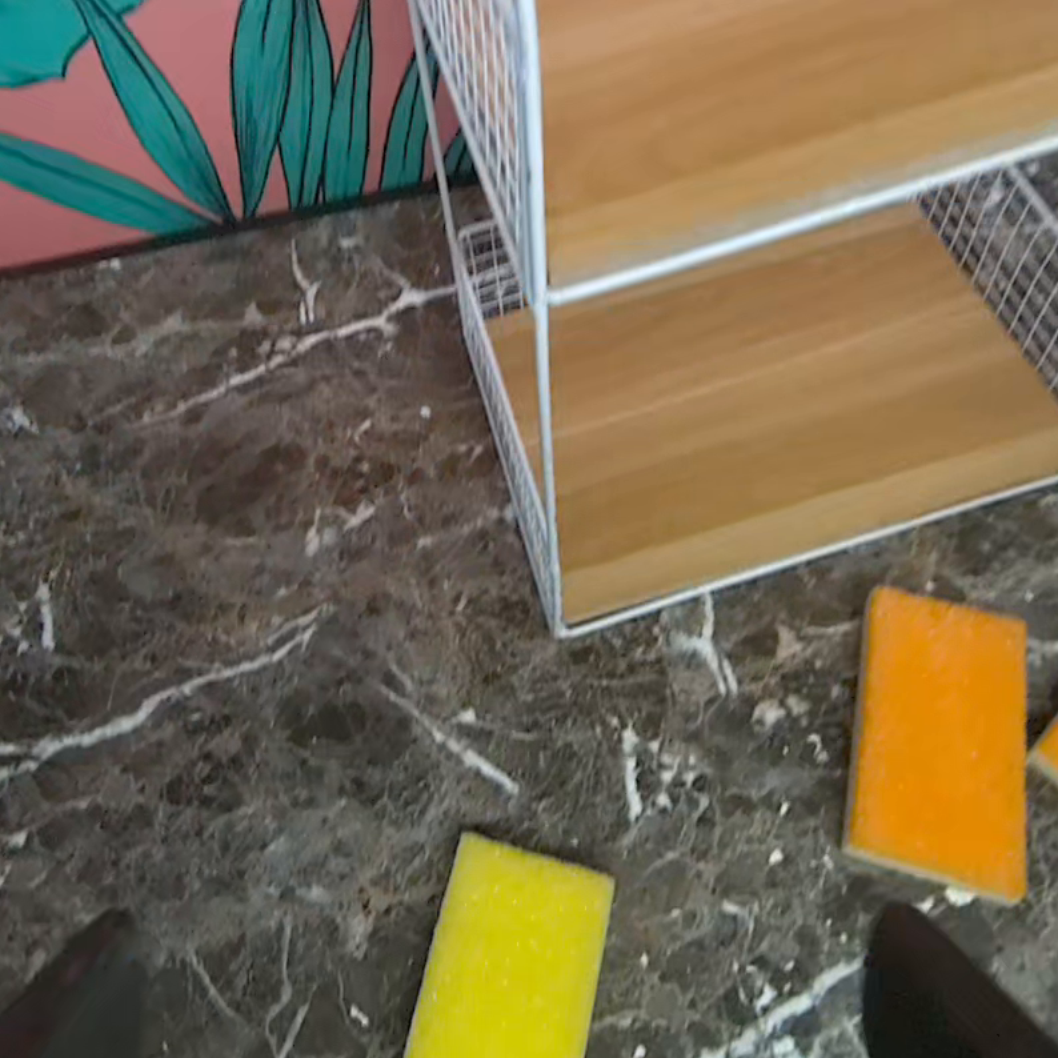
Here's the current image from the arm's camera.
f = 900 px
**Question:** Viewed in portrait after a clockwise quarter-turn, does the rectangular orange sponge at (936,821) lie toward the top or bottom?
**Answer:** bottom

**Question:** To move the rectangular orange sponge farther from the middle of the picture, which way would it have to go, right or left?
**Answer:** right

